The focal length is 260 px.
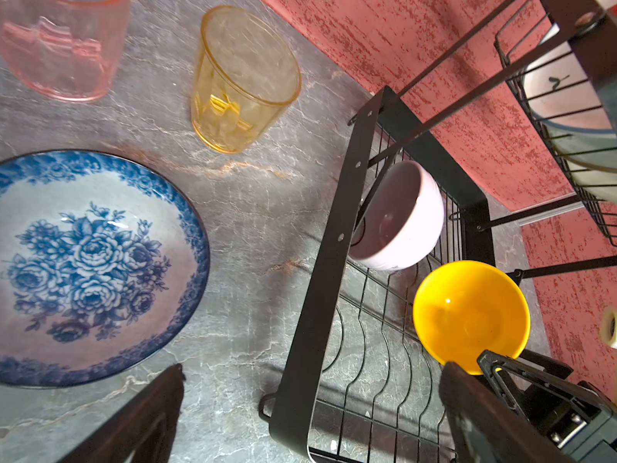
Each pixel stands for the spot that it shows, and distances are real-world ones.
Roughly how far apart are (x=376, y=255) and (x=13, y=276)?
246mm

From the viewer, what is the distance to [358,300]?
1.014ft

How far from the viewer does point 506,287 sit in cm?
26.0

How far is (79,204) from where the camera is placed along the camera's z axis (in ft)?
0.562

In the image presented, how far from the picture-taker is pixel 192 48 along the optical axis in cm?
28.4

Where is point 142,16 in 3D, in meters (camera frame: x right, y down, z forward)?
(-0.166, -0.201, 0.261)

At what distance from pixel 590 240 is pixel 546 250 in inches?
3.55

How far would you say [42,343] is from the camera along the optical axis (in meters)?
0.143

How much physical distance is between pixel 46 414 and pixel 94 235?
100 mm

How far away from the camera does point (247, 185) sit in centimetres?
27.2

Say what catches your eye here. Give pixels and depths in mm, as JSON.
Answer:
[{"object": "pink tumbler", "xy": [56, 48], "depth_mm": 158}]

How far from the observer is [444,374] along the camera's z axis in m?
0.091

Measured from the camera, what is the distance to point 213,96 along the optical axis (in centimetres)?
20.0

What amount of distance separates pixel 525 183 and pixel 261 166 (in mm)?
736

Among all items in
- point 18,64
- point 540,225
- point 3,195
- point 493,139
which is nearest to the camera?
point 3,195

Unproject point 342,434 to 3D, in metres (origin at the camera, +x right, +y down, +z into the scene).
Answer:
(0.031, 0.174, 0.239)

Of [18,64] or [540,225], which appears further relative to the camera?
[540,225]

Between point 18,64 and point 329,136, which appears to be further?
point 329,136
